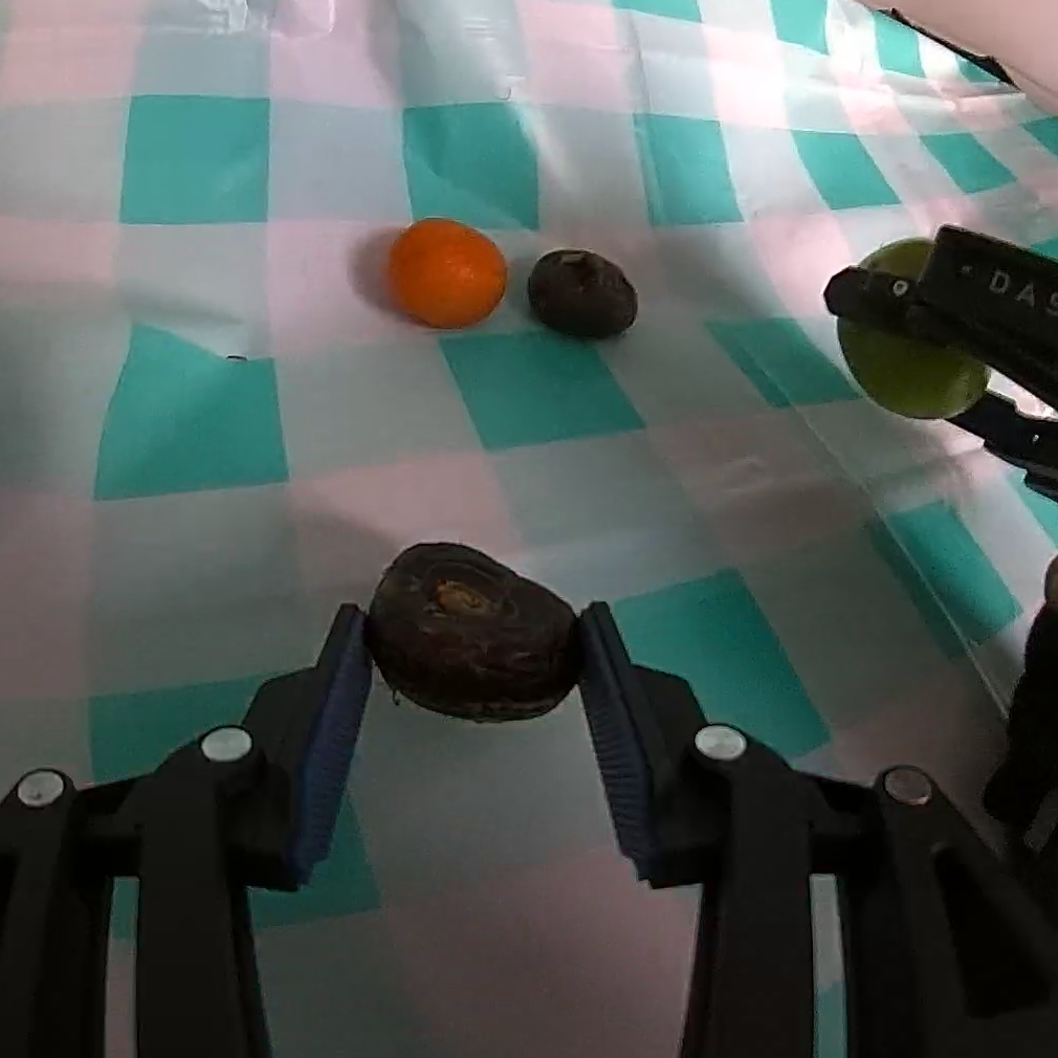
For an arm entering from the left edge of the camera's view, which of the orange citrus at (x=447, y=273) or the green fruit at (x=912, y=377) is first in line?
the orange citrus
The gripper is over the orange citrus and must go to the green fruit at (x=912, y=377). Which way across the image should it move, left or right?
right
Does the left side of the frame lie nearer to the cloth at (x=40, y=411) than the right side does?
yes
